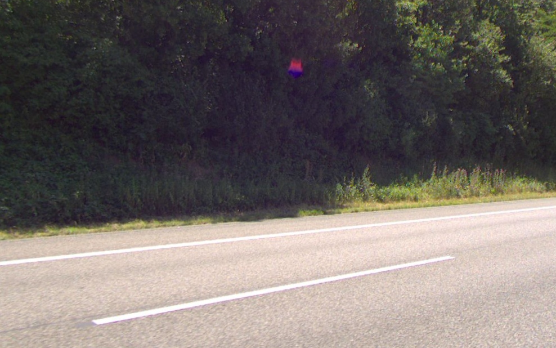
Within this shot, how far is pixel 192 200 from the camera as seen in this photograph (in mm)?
16520

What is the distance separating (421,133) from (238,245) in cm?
1936

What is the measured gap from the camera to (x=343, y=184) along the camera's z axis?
2086 centimetres

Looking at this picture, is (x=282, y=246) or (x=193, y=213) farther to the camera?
(x=193, y=213)

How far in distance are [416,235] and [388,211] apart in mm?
5765

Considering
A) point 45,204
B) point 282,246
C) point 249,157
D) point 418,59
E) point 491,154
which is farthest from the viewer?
point 491,154

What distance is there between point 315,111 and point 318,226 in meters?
10.7

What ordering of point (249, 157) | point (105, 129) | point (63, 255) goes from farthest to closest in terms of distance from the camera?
point (249, 157)
point (105, 129)
point (63, 255)

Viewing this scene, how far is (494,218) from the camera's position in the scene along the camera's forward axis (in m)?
14.8

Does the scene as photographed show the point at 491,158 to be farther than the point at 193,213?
Yes

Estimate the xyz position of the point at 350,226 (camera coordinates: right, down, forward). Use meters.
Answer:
(1.69, 1.17, 13.01)

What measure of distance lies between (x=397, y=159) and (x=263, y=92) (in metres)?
9.50

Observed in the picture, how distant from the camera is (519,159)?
110ft

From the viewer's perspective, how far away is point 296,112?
74.3 ft

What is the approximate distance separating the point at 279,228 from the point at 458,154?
2081 cm

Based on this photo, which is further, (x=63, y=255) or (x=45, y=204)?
(x=45, y=204)

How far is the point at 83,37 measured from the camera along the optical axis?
53.8 feet

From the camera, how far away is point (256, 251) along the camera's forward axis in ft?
30.5

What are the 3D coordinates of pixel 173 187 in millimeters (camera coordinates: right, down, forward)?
(-2993, 369, 16033)

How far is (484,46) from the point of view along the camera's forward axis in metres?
31.7

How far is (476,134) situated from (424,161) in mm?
5408

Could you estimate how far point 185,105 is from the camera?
18209 millimetres

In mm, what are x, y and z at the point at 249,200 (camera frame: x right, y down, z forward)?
(-877, 787, 17297)
